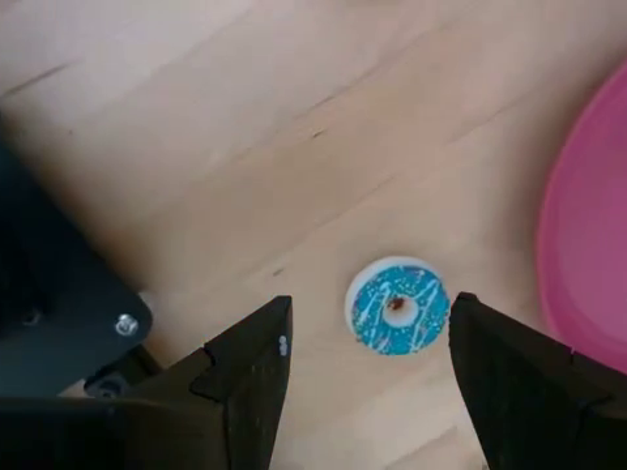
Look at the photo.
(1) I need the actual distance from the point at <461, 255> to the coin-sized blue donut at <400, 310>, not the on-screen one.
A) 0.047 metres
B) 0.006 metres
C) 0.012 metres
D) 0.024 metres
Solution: A
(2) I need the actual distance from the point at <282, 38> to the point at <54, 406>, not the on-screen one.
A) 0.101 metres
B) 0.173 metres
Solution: B
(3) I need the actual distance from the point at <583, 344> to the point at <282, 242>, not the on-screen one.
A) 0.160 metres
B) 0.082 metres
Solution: A
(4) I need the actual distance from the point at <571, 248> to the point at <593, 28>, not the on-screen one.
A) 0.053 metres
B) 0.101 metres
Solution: B
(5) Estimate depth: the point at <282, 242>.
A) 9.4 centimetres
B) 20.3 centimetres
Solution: B
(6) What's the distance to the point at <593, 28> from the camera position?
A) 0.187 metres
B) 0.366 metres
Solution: A
